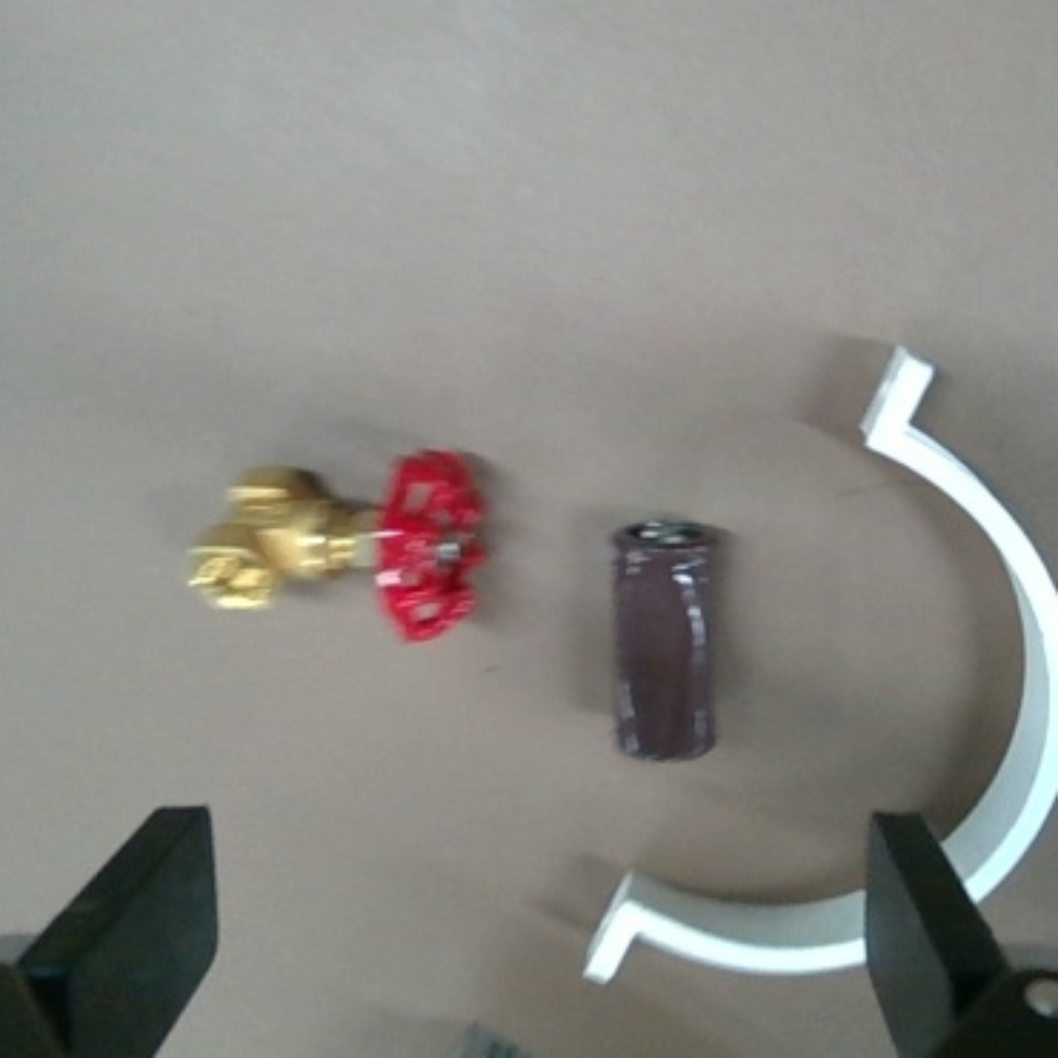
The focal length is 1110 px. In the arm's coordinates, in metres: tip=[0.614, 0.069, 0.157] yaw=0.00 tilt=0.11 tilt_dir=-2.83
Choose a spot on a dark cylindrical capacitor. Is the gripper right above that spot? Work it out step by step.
Dark cylindrical capacitor: at (661, 556)
Where the gripper would land: (625, 618)
Error right in the image ≈ 0.010 m
Error up in the image ≈ 0.017 m
Image right, in the arm's axes = (cos(yaw), sin(yaw)) = (cos(0.00), sin(0.00)) = (1.000, 0.000)
Image up, in the arm's axes = (-sin(yaw), cos(yaw)) = (0.000, 1.000)
Move = error right × image right + error up × image up = 0.010 × (1.000, 0.000) + 0.017 × (0.000, 1.000) = (0.010, 0.017) m
Goal = tip + move = (0.614, 0.069) + (0.010, 0.017) = (0.624, 0.086) m
Distance to move = √(0.010² + 0.017²) = 0.01972 m
Lined up (within 0.02 m)? 0.01972 < 0.02, so yes
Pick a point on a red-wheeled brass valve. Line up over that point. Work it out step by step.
Red-wheeled brass valve: at (287, 527)
Where the gripper would land: (625, 618)
Error right in the image ≈ -0.093 m
Error up in the image ≈ 0.026 m
Image right, in the arm's axes = (cos(yaw), sin(yaw)) = (cos(0.00), sin(0.00)) = (1.000, 0.000)
Image up, in the arm's axes = (-sin(yaw), cos(yaw)) = (0.000, 1.000)
Move = error right × image right + error up × image up = -0.093 × (1.000, 0.000) + 0.026 × (0.000, 1.000) = (-0.093, 0.026) m
Goal = tip + move = (0.614, 0.069) + (-0.093, 0.026) = (0.521, 0.095) m
Distance to move = √((-0.093)² + 0.026²) = 0.097 m
Lined up to begin with (within 0.02 m)? 0.097 ≥ 0.02, so no
